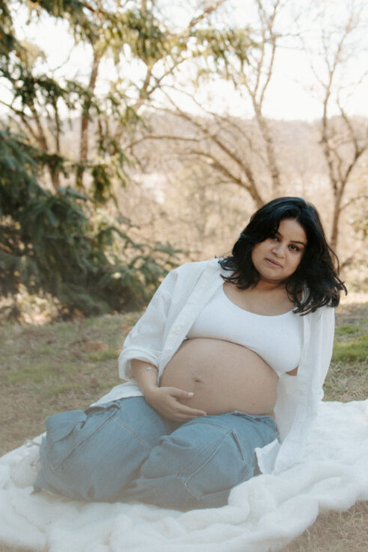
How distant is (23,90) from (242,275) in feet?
17.1

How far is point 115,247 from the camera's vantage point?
7.71 metres

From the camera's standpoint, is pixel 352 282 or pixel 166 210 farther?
pixel 166 210

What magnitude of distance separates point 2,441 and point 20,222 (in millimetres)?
4086

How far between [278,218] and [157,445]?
1.00m

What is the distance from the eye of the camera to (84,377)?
4.06 m

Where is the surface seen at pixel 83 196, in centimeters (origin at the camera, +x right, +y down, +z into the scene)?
(-115, -91, 661)

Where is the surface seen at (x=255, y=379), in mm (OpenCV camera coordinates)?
(282, 409, 2262)

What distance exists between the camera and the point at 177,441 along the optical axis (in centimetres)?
201

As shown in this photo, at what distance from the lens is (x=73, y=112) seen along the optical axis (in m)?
7.37

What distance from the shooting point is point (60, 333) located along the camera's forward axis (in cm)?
542

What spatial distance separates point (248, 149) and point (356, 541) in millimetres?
13522

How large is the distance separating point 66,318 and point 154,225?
9443 mm

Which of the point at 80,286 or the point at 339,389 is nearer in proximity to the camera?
the point at 339,389

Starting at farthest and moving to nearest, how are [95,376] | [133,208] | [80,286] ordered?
[133,208] > [80,286] > [95,376]

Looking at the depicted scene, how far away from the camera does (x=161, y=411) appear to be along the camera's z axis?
2233 mm

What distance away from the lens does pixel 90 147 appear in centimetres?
1210

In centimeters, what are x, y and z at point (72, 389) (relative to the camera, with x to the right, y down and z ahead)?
(-73, 75, 381)

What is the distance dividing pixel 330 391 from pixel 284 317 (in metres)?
1.39

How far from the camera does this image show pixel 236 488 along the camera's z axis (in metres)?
2.03

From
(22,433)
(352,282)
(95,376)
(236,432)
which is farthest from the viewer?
(352,282)

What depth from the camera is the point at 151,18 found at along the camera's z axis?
7.96 m

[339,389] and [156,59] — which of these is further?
[156,59]
